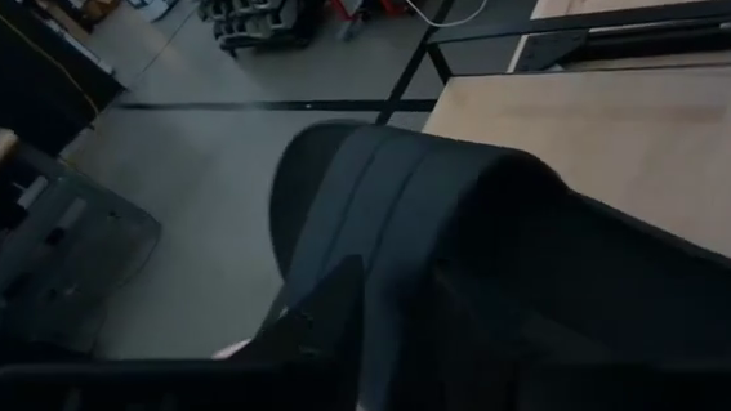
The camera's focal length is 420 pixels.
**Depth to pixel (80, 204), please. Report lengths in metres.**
2.62

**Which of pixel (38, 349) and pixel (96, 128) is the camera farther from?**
pixel (96, 128)

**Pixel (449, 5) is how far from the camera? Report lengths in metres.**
2.16

